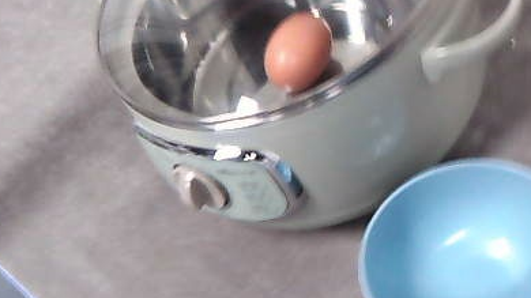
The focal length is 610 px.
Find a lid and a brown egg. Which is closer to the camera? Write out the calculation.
Lid: pixel (195, 4), depth ≈ 46.9 cm
Brown egg: pixel (300, 42), depth ≈ 41.8 cm
Compare the depths: 41.8 < 46.9
Closer to the camera: brown egg
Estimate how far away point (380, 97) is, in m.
0.34
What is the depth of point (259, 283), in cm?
44.0
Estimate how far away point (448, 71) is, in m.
0.35
